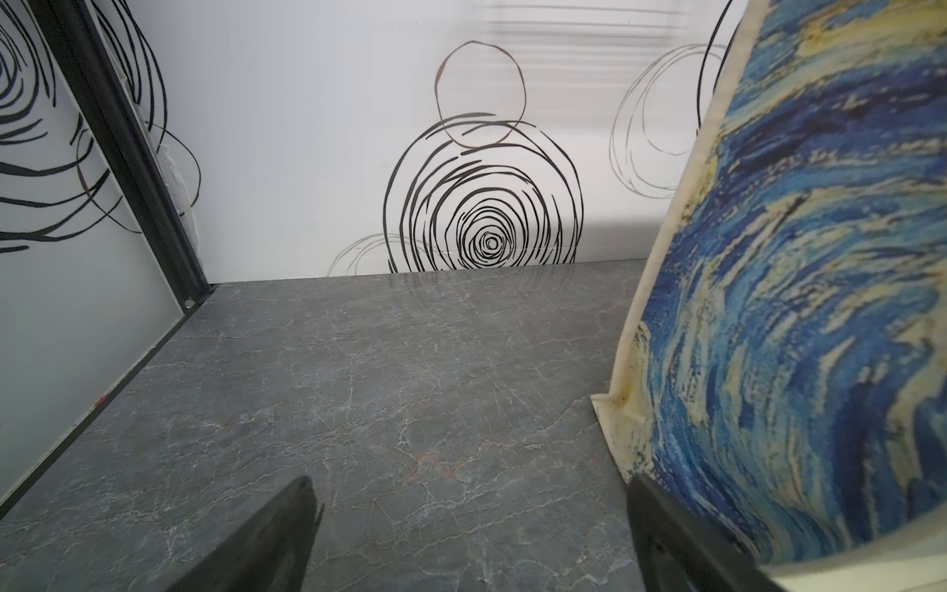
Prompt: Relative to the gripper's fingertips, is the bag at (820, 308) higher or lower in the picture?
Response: higher

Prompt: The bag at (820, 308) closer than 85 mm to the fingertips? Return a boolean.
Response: false

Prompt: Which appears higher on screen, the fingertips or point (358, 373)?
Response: point (358, 373)

